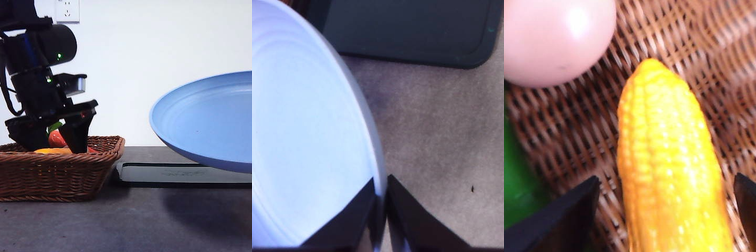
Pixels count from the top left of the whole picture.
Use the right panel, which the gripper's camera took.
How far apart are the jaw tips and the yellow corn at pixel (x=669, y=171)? 21 mm
